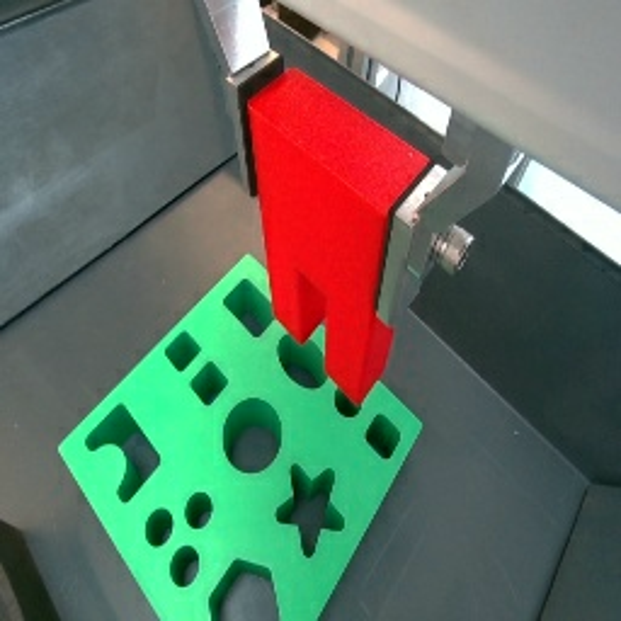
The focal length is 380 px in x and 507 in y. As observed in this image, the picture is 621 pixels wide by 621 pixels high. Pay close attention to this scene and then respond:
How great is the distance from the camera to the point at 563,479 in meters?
0.383

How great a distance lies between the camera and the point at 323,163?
11.7 cm

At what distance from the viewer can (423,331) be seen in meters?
0.455

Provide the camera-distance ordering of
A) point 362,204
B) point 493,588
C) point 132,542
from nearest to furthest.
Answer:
1. point 362,204
2. point 132,542
3. point 493,588

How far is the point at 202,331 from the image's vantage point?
383mm

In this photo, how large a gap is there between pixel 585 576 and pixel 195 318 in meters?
0.394

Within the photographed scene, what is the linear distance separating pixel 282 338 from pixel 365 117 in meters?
0.269

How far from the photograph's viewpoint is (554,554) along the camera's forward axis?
1.157ft

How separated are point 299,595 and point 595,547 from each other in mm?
261

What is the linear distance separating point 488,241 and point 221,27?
0.310 m

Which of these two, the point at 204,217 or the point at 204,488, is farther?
the point at 204,217

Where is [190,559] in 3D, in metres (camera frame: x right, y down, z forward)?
(-0.097, 0.160, 0.323)

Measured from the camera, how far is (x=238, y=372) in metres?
0.365

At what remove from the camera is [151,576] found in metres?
0.287

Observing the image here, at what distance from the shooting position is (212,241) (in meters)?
0.498

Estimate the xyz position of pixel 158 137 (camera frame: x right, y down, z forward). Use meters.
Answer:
(-0.197, -0.177, 0.512)

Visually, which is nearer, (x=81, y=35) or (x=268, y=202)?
(x=268, y=202)

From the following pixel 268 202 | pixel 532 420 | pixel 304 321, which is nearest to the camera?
pixel 268 202

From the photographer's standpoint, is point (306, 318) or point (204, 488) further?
point (204, 488)

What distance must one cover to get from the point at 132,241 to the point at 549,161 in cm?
50.3

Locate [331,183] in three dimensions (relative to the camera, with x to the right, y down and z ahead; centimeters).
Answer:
(0.9, -3.0, 11.8)

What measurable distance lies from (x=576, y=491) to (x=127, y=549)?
0.422m

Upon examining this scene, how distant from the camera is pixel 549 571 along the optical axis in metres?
0.346
